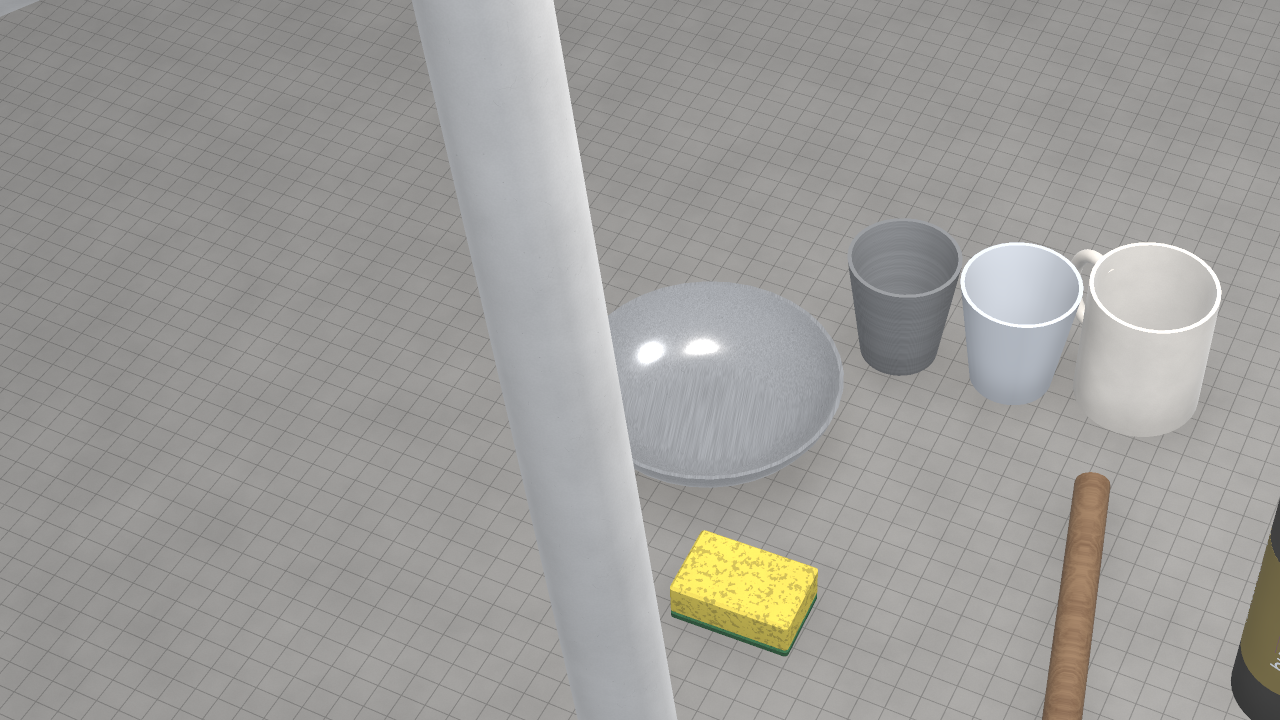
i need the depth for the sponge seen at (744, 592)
Approximately 4.7 feet.

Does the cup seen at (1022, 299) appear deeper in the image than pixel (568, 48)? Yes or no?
No.

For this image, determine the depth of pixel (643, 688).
It's roughly 3.4 feet from the lens.

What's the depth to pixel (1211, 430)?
Pixel (1211, 430) sits about 5.1 feet away.

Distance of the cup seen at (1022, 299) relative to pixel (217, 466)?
Close to 2.0 feet.

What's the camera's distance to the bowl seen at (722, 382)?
Its depth is about 5.3 feet.

